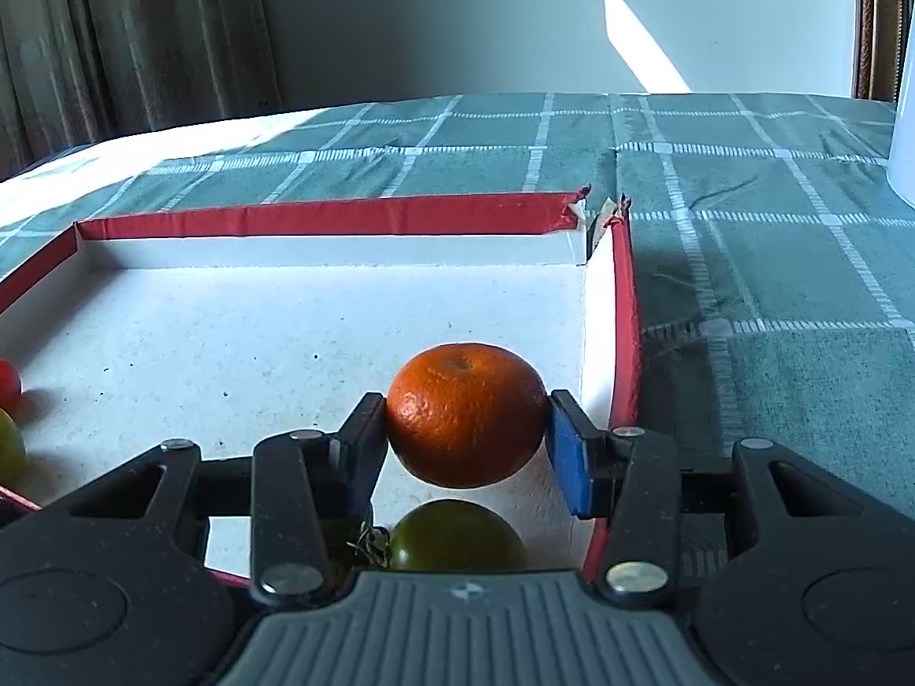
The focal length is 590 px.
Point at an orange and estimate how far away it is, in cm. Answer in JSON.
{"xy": [469, 410], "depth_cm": 12.3}
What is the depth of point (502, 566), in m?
0.118
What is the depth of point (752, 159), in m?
0.359
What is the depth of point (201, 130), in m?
0.587
